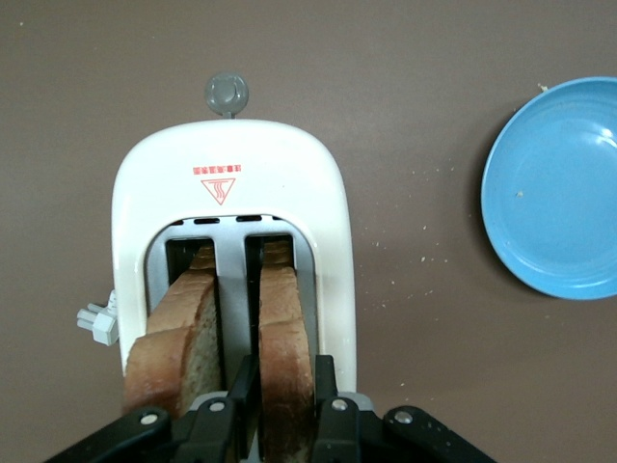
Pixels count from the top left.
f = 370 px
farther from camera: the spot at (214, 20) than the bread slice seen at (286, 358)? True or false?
True

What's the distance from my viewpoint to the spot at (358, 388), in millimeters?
371 millimeters

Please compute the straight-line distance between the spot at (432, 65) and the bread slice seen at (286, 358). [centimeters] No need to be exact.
31 centimeters

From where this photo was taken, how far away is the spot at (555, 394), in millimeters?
378 millimeters

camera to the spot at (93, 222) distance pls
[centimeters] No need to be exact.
35 centimeters

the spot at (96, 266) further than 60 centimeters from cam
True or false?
False

